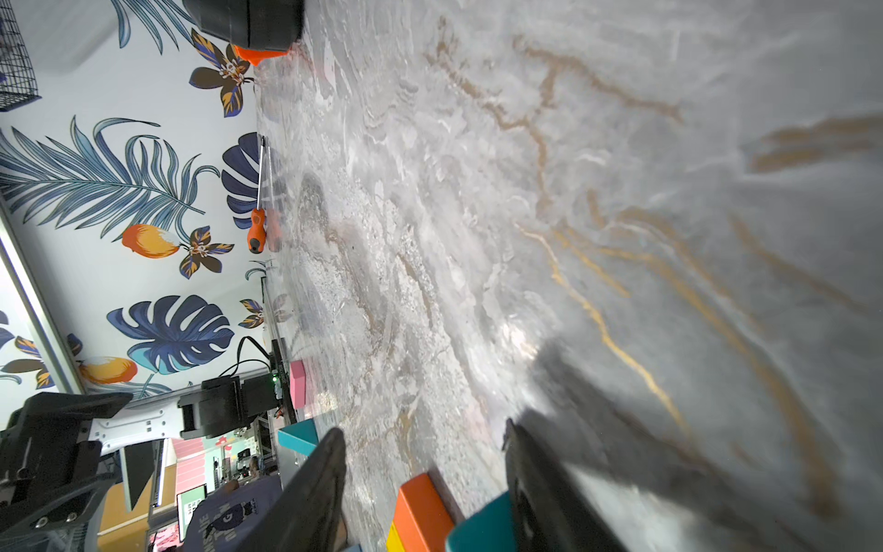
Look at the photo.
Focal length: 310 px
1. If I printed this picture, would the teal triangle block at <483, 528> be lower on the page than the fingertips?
yes
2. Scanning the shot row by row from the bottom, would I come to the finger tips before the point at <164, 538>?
no
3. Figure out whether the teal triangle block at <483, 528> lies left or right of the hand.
right
